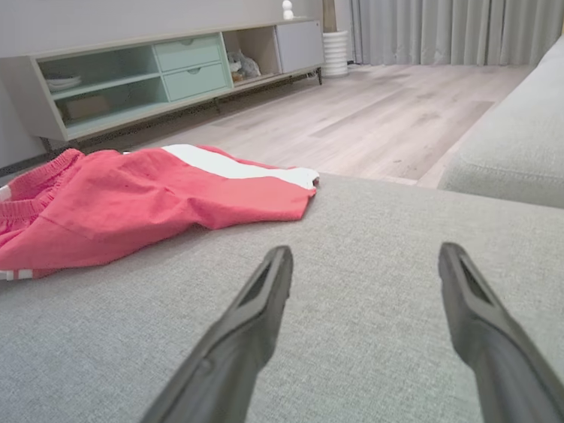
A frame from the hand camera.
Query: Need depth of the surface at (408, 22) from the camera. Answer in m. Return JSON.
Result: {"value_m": 3.465}
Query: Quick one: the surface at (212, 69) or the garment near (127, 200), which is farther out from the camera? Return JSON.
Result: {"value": "surface at (212, 69)"}
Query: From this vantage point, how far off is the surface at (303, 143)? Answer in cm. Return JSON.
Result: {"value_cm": 184.1}
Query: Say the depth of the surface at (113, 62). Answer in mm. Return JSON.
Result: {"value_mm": 2146}
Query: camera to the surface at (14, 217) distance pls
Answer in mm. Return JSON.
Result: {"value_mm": 392}
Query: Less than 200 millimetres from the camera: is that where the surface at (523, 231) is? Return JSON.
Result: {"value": false}
